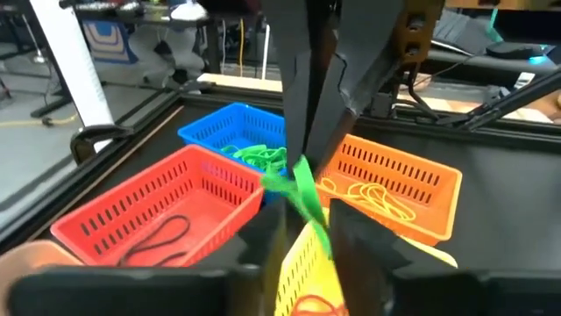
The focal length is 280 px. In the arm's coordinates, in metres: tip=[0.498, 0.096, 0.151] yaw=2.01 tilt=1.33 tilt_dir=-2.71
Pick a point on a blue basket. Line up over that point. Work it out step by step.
Blue basket: pixel (233, 127)
Where the gripper would land: (309, 210)
Gap right in the picture ≈ -0.081 m
Gap up in the picture ≈ 0.299 m
Picture right, in the arm's axes = (cos(yaw), sin(yaw)) = (cos(2.01), sin(2.01)) = (-0.425, 0.905)
Picture up, in the arm's axes = (-sin(yaw), cos(yaw)) = (-0.905, -0.425)
Move = gap right * picture right + gap up * picture up = -0.081 * (-0.425, 0.905) + 0.299 * (-0.905, -0.425) = (-0.236, -0.200) m
Target = tip + move = (0.498, 0.096) + (-0.236, -0.200) = (0.262, -0.104) m
Length of the move = sqrt((-0.236)^2 + (-0.200)^2) = 0.309 m
Already lined up (within 0.02 m)? 0.309 >= 0.02, so no
